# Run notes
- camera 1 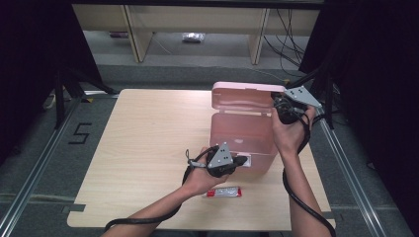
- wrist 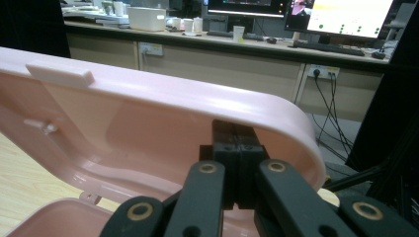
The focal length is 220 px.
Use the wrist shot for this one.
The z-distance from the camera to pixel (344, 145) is 1662 millimeters.
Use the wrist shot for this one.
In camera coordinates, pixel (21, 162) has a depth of 441 millimeters.
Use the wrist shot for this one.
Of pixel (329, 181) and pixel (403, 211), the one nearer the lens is pixel (403, 211).
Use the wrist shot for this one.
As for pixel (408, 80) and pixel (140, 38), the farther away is pixel (140, 38).
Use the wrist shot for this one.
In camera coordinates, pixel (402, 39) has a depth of 898 millimeters.
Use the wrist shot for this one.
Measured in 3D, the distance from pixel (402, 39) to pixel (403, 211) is 757 millimeters.
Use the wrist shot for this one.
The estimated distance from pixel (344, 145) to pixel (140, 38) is 1697 millimeters.
